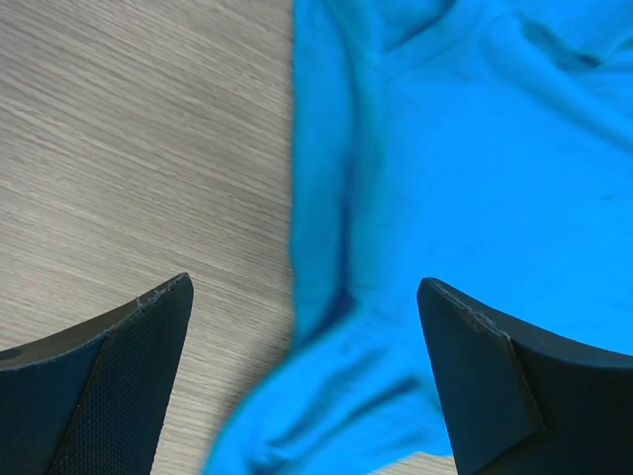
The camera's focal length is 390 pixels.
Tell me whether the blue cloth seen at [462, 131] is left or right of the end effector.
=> right
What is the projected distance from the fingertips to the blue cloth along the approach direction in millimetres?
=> 113
